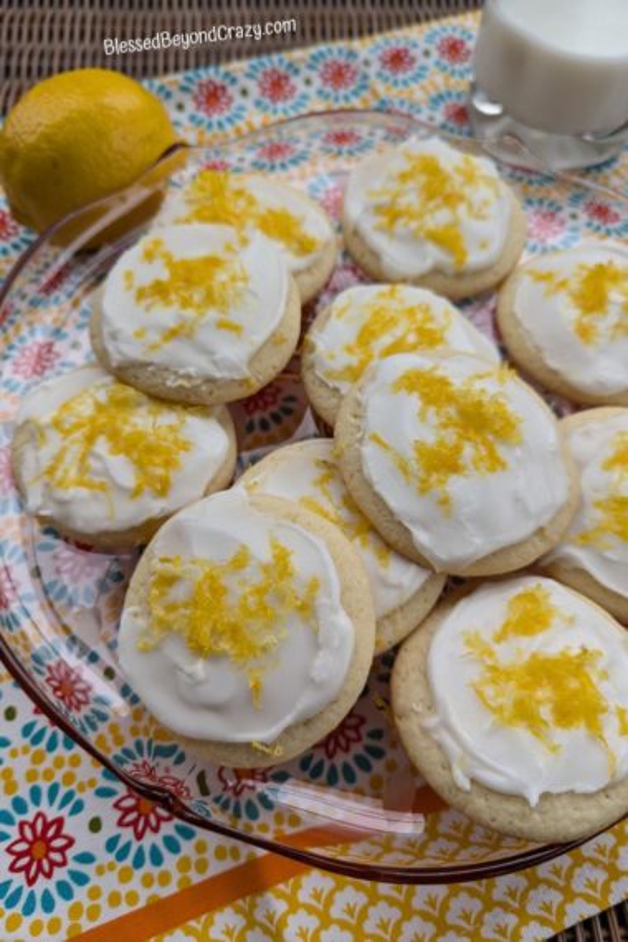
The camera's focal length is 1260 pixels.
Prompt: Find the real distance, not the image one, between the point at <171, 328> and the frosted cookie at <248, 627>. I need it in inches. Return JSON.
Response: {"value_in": 3.6}

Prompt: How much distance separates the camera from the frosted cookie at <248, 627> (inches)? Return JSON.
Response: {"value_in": 12.2}

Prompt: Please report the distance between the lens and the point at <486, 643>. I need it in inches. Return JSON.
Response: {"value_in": 12.7}

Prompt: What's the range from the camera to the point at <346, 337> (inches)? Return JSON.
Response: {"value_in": 14.5}

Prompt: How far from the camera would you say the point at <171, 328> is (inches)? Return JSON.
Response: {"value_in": 13.8}

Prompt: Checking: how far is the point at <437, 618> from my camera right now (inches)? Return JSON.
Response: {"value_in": 13.2}

